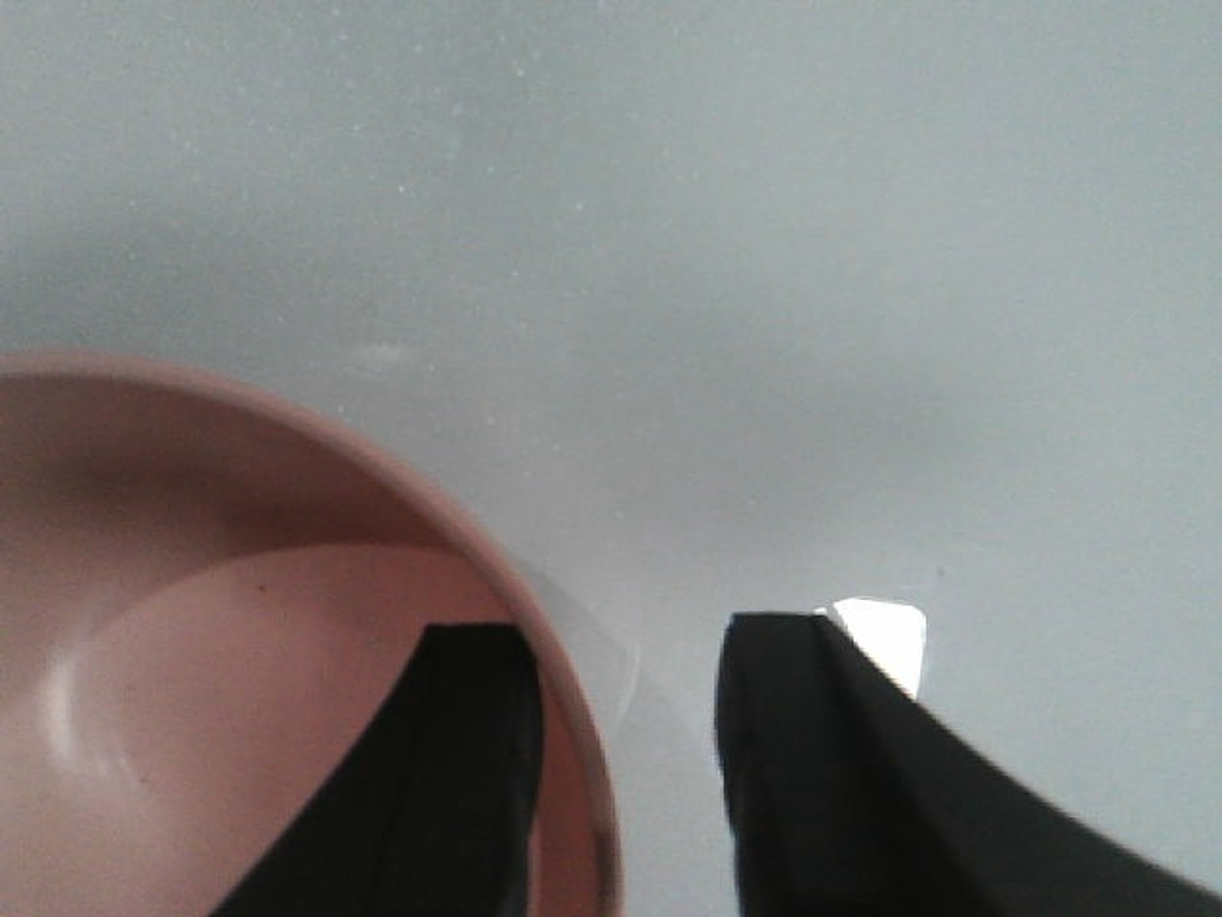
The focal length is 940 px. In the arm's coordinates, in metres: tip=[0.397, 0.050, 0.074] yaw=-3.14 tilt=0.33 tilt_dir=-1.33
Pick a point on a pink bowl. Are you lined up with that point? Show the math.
Pink bowl: at (226, 574)
Spot straight below the gripper: (652, 595)
Offset right in the picture ≈ -0.073 m
Offset up in the picture ≈ 0.008 m
Picture right, in the arm's axes = (cos(yaw), sin(yaw)) = (cos(-3.14), sin(-3.14)) = (-1.000, -0.002)
Picture up, in the arm's axes = (-sin(yaw), cos(yaw)) = (0.002, -1.000)
Move = offset right × picture right + offset up × picture up = -0.073 × (-1.000, -0.002) + 0.008 × (0.002, -1.000) = (0.073, -0.008) m
Target = tip + move = (0.397, 0.050) + (0.073, -0.008) = (0.470, 0.042) m
Distance to move = √(0.073² + (-0.008)²) = 0.073 m
Lined up (within 0.02 m)? 0.073 ≥ 0.02, so no
